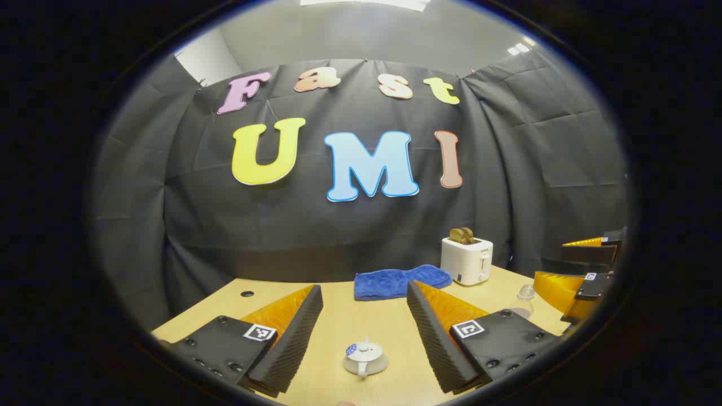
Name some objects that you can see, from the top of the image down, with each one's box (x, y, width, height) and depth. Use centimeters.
1. yellow letter U: [231, 118, 74, 67], 63.8 cm
2. blue letter M: [324, 131, 95, 71], 72.6 cm
3. brown letter I: [434, 131, 29, 57], 74.4 cm
4. white toaster: [441, 237, 52, 48], 51.3 cm
5. blue towel: [354, 264, 98, 37], 61.7 cm

